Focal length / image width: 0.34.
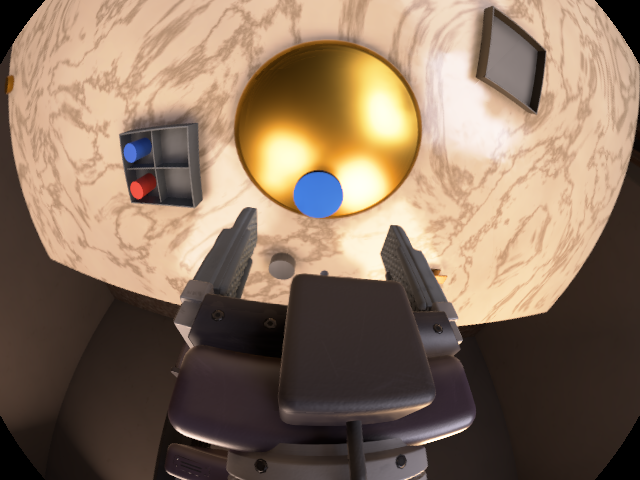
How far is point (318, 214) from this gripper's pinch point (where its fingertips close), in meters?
0.154

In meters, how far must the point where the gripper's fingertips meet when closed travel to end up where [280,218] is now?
0.209

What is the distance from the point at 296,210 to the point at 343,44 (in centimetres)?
23.8

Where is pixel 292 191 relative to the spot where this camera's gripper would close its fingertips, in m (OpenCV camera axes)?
(-0.040, -0.062, 0.141)

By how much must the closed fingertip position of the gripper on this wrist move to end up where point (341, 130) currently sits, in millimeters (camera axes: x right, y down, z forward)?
(25, -131, 93)

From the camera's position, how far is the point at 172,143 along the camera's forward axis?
0.268 m

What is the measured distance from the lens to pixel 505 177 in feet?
0.973

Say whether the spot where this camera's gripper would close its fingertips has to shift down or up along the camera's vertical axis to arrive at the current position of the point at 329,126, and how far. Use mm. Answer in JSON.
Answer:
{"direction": "up", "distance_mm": 135}

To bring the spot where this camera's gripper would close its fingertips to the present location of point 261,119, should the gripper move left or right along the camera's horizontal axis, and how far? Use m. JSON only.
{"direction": "left", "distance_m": 0.075}

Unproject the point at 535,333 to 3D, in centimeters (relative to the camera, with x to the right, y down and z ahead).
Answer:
(211.1, 91.6, 126.5)

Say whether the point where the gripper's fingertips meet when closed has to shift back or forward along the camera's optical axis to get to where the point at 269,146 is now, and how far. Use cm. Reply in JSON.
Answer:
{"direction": "forward", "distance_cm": 10.4}

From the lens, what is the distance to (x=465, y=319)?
21.85 inches

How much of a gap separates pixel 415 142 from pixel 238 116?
0.770 ft

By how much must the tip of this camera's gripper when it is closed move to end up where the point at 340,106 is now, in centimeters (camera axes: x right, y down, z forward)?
(2.3, -15.7, 7.5)

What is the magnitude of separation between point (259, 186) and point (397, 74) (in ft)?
0.788

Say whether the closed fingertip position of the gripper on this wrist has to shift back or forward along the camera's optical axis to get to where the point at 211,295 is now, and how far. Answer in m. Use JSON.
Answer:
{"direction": "back", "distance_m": 0.088}

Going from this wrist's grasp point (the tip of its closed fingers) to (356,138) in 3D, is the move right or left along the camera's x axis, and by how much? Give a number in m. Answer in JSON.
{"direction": "right", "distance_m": 0.044}

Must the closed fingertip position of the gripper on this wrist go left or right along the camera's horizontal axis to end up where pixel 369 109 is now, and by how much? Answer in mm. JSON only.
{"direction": "right", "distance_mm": 59}

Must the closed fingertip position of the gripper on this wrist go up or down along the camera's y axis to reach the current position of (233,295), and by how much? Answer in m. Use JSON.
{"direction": "down", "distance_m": 0.035}

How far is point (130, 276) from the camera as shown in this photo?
45.1 cm
